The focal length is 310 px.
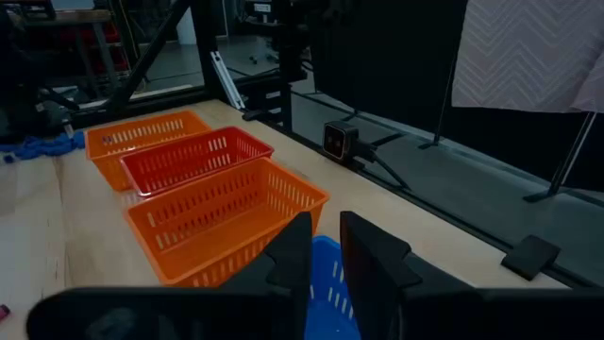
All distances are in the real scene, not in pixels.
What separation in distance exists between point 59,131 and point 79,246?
1.277 ft

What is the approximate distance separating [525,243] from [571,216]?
1.433 m

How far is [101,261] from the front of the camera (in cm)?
29.9

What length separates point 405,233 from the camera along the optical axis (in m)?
0.327

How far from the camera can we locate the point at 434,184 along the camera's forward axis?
63.05 inches

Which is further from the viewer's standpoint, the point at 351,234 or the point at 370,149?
the point at 370,149

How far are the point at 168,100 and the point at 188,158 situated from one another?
361mm

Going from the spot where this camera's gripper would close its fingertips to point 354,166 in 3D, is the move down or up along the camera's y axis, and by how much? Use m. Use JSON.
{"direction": "up", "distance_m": 0.028}

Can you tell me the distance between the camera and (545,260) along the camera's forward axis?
28.5 cm

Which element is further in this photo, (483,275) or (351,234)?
(483,275)

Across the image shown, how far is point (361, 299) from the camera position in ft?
0.264

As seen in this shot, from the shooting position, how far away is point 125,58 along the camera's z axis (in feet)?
10.508

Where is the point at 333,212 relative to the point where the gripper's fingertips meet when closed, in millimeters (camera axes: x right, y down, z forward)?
(25, 27, 253)

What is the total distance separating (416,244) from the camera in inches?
12.33

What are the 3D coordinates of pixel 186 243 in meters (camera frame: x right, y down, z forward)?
(-0.122, 0.073, 0.316)

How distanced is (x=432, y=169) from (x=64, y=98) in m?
1.658

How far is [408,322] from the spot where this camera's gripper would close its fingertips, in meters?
0.055

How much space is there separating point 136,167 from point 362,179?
292mm

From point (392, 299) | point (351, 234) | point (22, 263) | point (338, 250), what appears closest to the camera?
point (392, 299)

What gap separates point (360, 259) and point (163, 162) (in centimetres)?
37.3

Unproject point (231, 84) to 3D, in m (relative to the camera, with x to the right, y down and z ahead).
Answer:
(-0.169, -0.207, 0.715)

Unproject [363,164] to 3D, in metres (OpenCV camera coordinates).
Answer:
(0.085, -0.012, 0.435)

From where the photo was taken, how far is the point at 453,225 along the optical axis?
341mm

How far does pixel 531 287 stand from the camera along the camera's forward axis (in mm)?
263

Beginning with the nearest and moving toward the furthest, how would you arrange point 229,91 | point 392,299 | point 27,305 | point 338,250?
point 392,299 < point 338,250 < point 27,305 < point 229,91

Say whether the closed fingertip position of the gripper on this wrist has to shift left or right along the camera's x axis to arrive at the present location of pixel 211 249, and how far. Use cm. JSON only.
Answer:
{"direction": "left", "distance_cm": 10.3}

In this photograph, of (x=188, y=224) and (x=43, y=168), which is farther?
(x=43, y=168)
